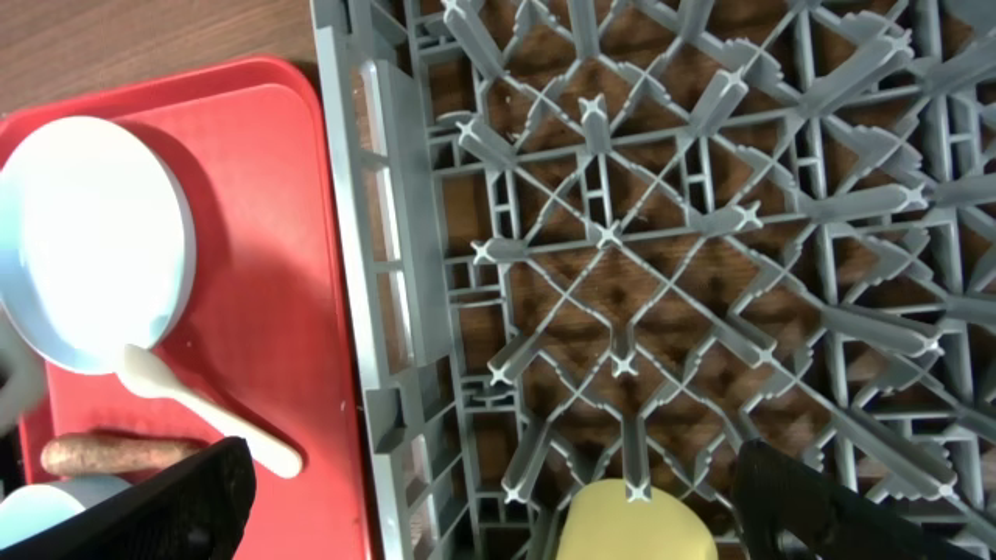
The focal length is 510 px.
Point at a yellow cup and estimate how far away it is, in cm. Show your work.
Pixel: (638, 529)
Opposite edges: (565, 519), (701, 519)
Size in pixels = 701 - 565 = 136 px
Physical size ≈ 6.5 cm
Depth = focal length · physical size / size in pixels = 510 · 6.5 / 136 = 24.4 cm
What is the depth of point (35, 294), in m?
0.386
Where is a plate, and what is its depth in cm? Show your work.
Pixel: (94, 257)
Opposite edges: (98, 119), (98, 374)
Size in pixels = 374 - 119 = 255 px
Physical size ≈ 18.4 cm
Depth = focal length · physical size / size in pixels = 510 · 18.4 / 255 = 36.8 cm
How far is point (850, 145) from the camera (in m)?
0.244
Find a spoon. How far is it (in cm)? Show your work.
Pixel: (203, 413)
Opposite edges: (120, 358), (294, 476)
Size in pixels = √((294 - 120)² + (476 - 358)²) = 210 px
Physical size ≈ 14.6 cm
Depth = focal length · physical size / size in pixels = 510 · 14.6 / 210 = 35.5 cm
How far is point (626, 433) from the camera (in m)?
0.264
